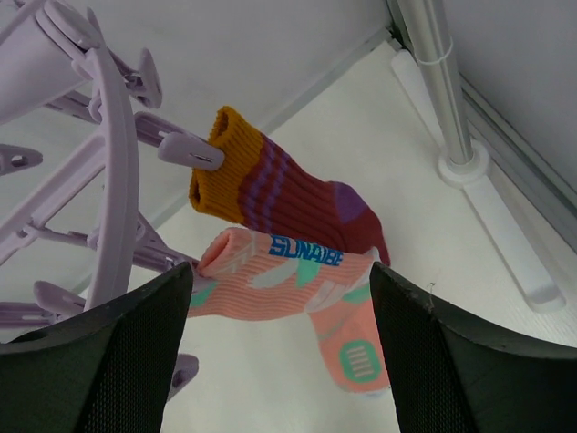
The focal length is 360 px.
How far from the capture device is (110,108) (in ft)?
0.460

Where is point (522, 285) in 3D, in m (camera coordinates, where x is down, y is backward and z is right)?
(0.074, -0.376, 0.250)

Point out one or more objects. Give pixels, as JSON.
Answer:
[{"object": "hanger", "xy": [122, 180]}]

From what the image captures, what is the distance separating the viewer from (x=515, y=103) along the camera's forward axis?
0.415 meters

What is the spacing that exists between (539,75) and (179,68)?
16.12 inches

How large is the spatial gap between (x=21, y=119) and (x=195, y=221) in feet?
0.969

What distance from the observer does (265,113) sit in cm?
60.6

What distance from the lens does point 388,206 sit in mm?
484

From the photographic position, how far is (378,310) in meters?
0.134

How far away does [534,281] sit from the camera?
1.219 ft

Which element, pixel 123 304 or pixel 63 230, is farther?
pixel 63 230

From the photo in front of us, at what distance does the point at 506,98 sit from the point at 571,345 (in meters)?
0.284

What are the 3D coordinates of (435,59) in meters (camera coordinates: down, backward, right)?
(-0.100, -0.227, 0.094)

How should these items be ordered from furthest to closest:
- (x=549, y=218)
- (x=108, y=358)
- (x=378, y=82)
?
(x=378, y=82) → (x=549, y=218) → (x=108, y=358)

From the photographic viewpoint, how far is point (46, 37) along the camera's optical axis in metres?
0.150

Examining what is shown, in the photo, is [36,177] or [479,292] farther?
[36,177]

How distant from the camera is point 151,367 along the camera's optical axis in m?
0.102

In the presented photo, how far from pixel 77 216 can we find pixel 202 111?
0.960 feet
